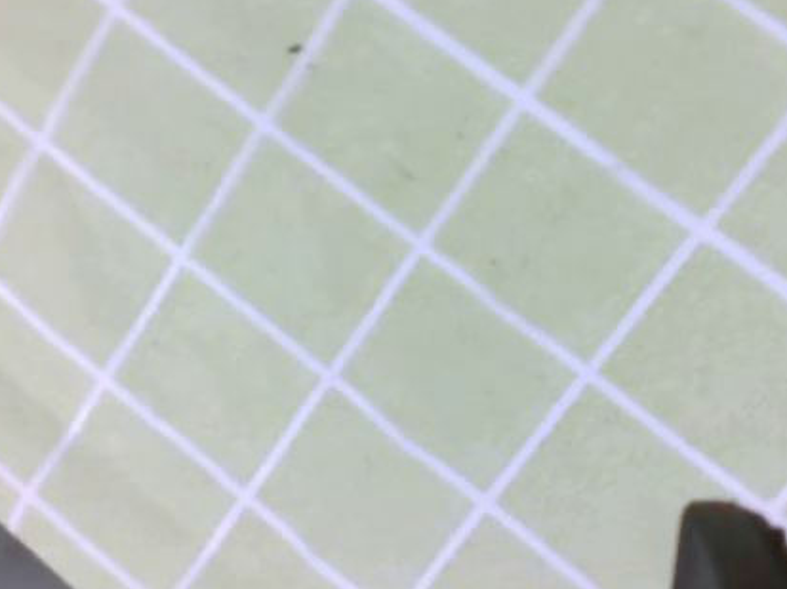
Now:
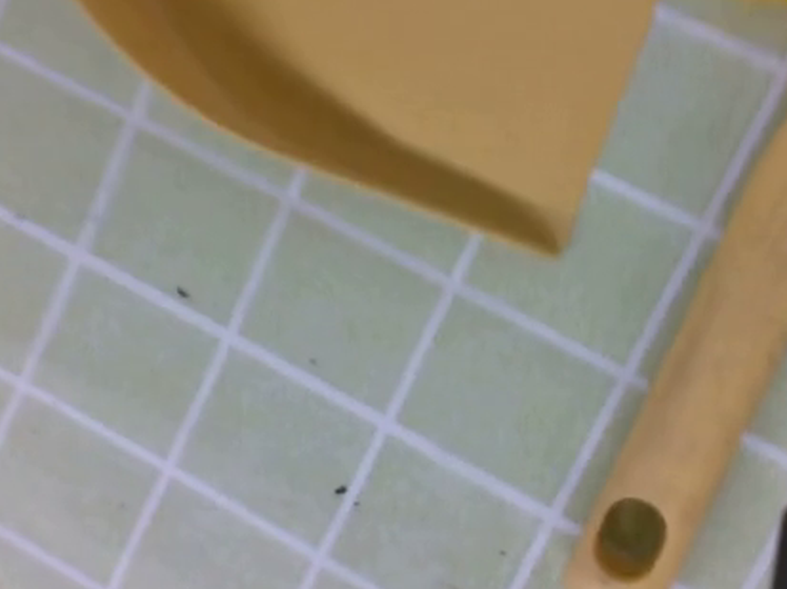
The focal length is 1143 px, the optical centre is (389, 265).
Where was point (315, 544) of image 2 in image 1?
[260, 108]
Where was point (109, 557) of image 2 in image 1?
[46, 100]
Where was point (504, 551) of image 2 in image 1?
[464, 135]
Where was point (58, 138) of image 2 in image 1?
out of view
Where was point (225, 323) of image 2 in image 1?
out of view
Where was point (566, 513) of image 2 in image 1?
[537, 94]
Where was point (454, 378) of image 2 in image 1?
out of view
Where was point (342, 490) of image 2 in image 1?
[296, 49]
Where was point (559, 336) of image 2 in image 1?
out of view
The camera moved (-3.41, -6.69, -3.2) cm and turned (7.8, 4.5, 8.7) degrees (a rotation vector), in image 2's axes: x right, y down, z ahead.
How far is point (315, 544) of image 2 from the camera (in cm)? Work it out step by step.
Same point in image 1: (260, 108)
Lens distortion: small
With the camera's turn undone = (260, 108) rotated by (-7.8, -4.5, -8.7) degrees = (159, 291)
Parallax in y = 291 - 544 = -253 px
Pixels from centre = 291 - 265 = 26 px
Depth = (focal length · move down - pixels from centre · move ahead) / parallax = (1143 · (-6.69) - 26 · (-3.2)) / (-253) = (-7646.67 - (-83.2)) / (-253) = -7563.47 / (-253) = 29.9 cm
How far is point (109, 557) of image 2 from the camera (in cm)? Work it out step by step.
Same point in image 1: (46, 100)
Lens distortion: small
With the camera's turn undone = (46, 100) rotated by (-7.8, -4.5, -8.7) degrees = (-61, 315)
Parallax in y = 315 - 557 = -242 px
Pixels from centre = 315 - 265 = 50 px
Depth = (focal length · move down - pixels from centre · move ahead) / parallax = (1143 · (-6.69) - 50 · (-3.2)) / (-242) = (-7646.67 - (-160)) / (-242) = -7486.67 / (-242) = 30.9 cm
